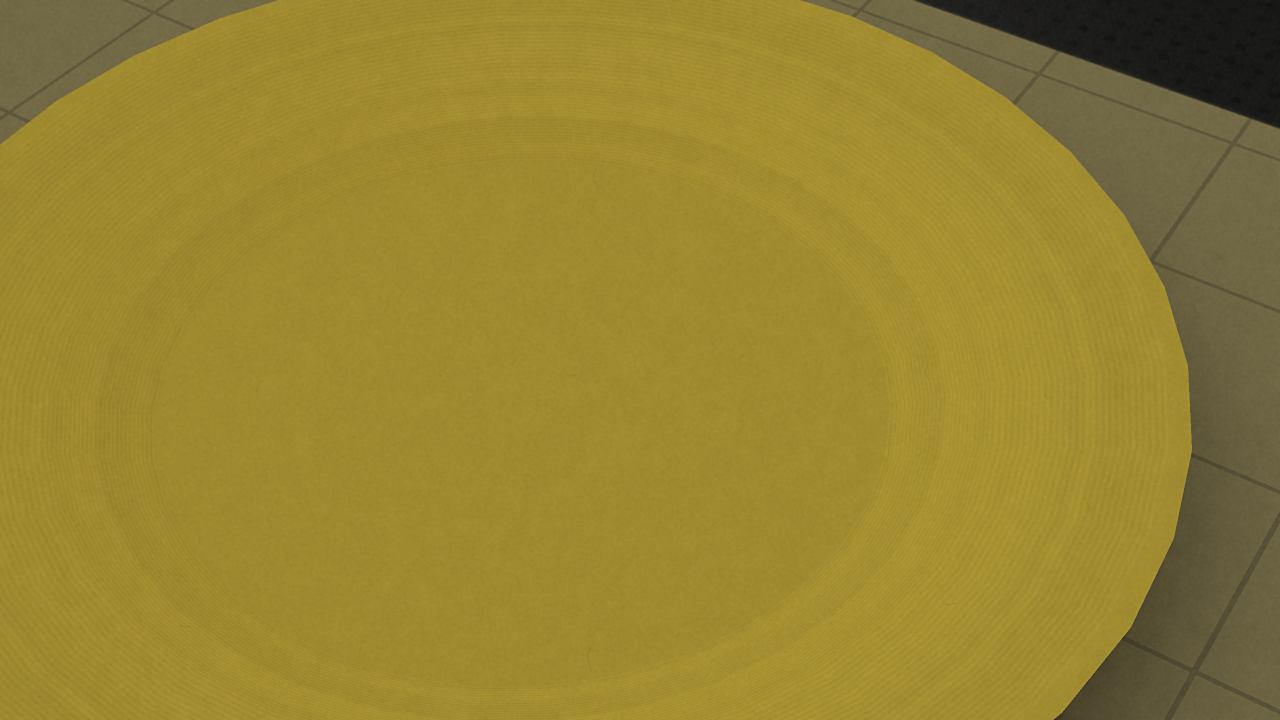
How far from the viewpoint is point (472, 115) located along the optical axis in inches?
13.17

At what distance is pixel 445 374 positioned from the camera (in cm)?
29.5

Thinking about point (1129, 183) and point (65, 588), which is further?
point (1129, 183)

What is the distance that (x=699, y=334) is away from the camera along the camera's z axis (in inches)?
11.86

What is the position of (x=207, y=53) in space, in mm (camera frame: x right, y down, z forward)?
(-74, -53, 334)

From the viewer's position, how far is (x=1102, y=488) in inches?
10.42

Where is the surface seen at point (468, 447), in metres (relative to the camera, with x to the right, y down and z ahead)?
(-0.025, 0.013, 0.284)

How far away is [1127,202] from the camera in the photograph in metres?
0.330

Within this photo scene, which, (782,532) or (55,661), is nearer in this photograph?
(55,661)

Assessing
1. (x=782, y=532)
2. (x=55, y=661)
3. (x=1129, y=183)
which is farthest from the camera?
(x=1129, y=183)

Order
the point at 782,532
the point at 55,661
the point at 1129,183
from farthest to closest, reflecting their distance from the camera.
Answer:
the point at 1129,183 → the point at 782,532 → the point at 55,661

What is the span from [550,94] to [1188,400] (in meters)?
0.123

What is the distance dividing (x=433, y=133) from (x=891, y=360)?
0.297 ft

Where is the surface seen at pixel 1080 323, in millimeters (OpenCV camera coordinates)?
(65, -5, 289)

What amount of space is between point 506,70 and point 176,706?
13.9cm

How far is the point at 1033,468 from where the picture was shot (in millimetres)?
271

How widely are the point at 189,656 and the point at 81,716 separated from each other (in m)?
0.017

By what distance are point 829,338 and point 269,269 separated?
90 millimetres

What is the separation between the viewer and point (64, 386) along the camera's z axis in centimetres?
28.6

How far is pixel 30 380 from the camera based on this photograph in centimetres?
28.4

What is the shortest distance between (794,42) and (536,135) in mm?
48

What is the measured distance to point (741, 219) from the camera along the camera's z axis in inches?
12.63

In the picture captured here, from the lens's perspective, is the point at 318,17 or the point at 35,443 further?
the point at 318,17
